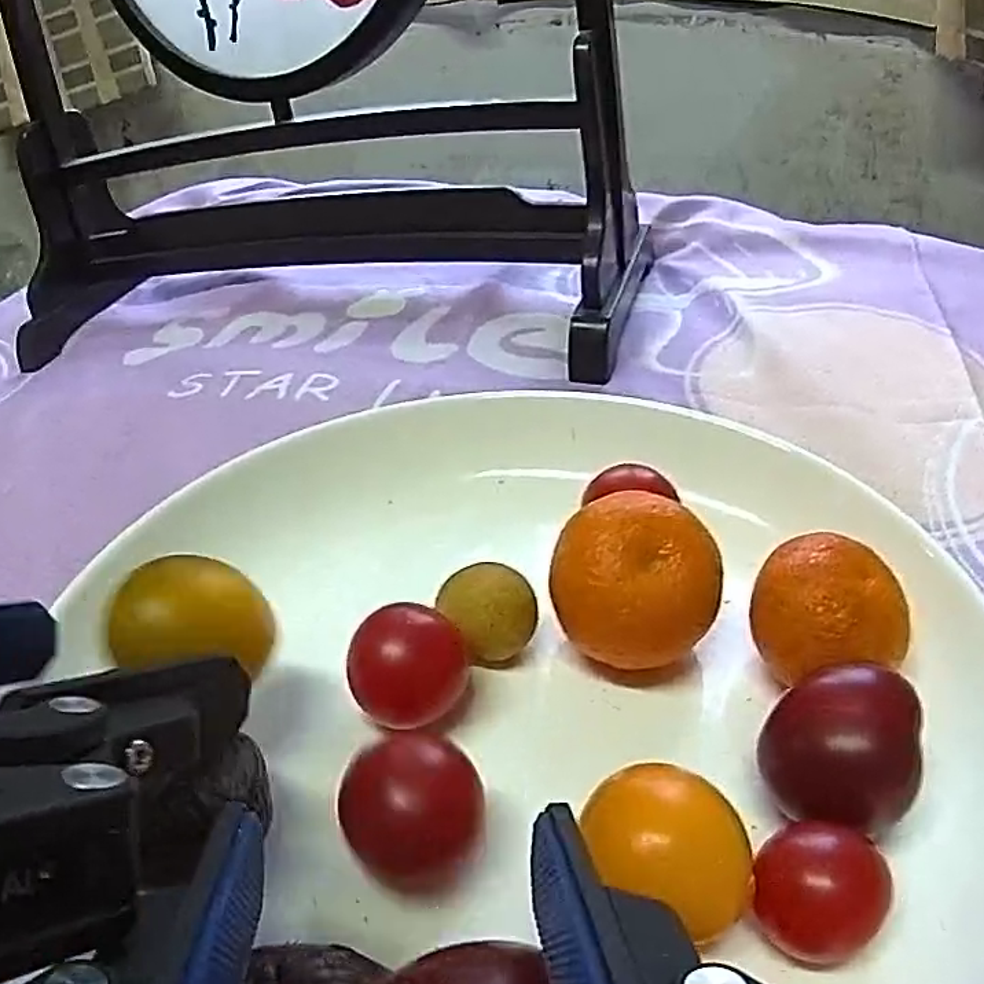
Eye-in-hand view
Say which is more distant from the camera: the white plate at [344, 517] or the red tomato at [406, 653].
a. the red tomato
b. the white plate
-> b.
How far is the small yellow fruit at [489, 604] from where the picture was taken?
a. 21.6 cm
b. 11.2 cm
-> a.
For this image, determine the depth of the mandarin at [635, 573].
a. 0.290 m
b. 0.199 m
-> b.
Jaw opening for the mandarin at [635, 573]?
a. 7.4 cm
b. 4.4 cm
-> b.
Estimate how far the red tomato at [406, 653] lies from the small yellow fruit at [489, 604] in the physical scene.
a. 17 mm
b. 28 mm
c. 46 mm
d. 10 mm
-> b.
